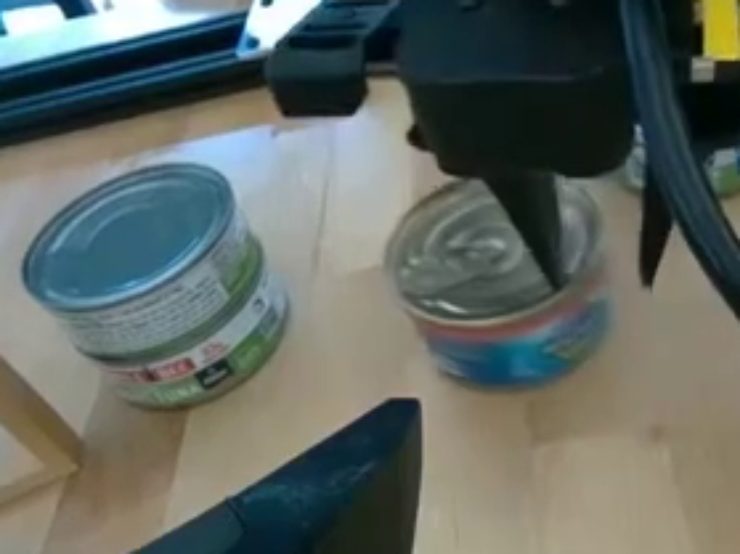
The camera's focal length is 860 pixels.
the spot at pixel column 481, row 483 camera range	29.6 cm
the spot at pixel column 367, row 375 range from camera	35.2 cm
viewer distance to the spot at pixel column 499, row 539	27.9 cm
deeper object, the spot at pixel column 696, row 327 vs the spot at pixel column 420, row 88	the spot at pixel column 696, row 327
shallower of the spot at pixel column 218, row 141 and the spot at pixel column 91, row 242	the spot at pixel column 91, row 242
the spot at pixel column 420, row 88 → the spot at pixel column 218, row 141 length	35.5 cm
